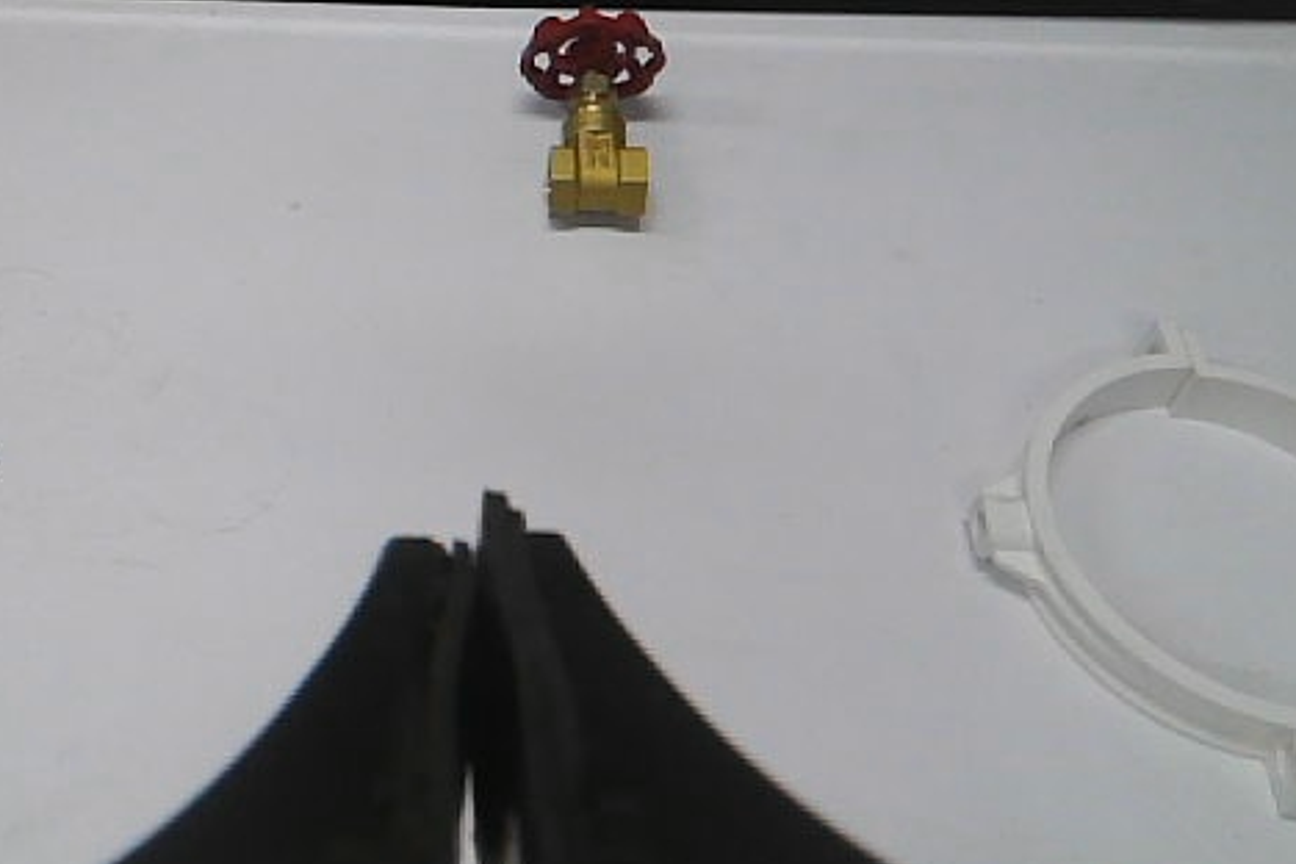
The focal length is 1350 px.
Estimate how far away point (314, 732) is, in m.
0.086
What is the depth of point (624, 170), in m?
0.462
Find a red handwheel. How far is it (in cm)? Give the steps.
Pixel: (613, 42)
Opposite edges: (523, 54), (662, 49)
Size in the image = sqrt((662 - 523)^2 + (54 - 49)^2) = 139 px
Real size ≈ 5.0 cm
Distance from the camera = focal length * real size / size in the image = 1350 * 5.0 / 139 = 48.6 cm
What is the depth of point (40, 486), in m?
0.402
